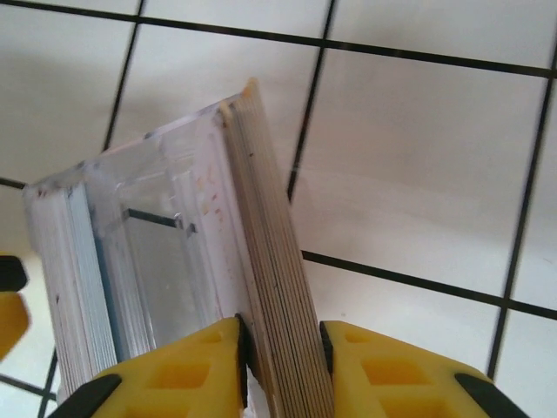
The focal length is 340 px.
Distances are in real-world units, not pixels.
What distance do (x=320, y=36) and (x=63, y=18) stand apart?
143 millimetres

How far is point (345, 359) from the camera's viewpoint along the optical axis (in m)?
0.07

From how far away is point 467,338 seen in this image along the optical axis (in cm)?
14.5

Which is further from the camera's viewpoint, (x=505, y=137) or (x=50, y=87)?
(x=50, y=87)

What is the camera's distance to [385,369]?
70 millimetres

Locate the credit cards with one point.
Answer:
(274,279)

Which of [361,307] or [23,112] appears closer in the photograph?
[361,307]

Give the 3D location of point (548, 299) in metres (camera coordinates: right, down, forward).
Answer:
(0.112, 0.036, 0.141)

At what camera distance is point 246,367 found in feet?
0.27

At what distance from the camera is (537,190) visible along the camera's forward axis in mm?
144

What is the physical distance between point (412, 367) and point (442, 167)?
10.8cm

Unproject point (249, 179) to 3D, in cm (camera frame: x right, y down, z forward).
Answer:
(-0.7, -0.8, 8.1)

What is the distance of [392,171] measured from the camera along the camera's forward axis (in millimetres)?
155

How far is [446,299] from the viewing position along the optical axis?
147 millimetres

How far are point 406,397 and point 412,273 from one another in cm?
10.1

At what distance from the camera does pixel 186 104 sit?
173 mm

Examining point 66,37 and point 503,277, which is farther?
point 66,37

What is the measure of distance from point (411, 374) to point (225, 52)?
161mm
